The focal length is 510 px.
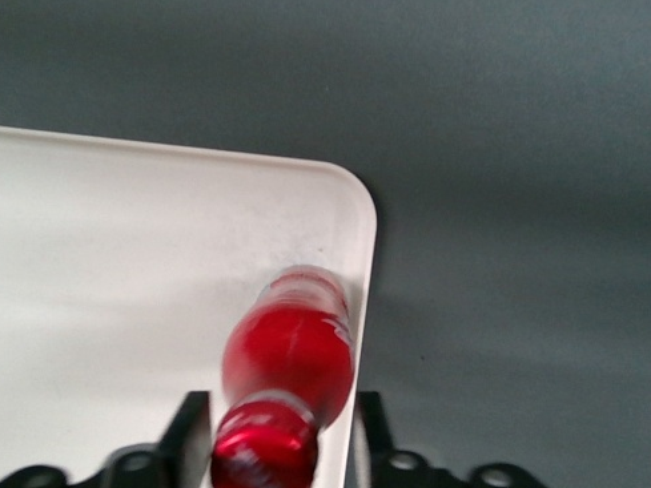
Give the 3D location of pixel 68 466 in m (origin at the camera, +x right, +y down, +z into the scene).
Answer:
(-0.160, 0.139, 0.312)

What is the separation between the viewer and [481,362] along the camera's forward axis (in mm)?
312

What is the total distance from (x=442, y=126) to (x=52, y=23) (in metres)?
0.236

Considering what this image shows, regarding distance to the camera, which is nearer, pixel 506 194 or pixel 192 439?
pixel 192 439

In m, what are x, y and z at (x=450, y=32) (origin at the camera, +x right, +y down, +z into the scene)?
(0.072, -0.122, 0.296)

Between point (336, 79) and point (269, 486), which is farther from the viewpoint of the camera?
point (336, 79)

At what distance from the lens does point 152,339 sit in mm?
306

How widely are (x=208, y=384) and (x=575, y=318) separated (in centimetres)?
22.5

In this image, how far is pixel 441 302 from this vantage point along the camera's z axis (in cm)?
30.8

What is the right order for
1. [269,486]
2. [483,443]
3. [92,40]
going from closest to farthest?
[269,486] < [92,40] < [483,443]

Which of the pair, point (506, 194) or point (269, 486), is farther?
point (506, 194)

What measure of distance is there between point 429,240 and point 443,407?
10.3 cm

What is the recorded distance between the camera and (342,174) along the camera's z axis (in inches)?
11.62

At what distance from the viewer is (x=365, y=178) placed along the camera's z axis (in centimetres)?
30.2

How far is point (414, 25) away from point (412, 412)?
229mm

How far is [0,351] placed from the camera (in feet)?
1.002

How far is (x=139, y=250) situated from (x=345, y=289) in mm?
125

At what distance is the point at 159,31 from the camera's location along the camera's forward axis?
0.962 feet

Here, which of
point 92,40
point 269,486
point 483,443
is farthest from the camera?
point 483,443

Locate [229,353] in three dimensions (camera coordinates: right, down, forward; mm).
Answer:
(-36, 41, 190)

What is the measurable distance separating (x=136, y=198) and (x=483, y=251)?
0.208 m

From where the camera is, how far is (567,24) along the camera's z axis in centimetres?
29.7

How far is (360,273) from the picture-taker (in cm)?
30.3
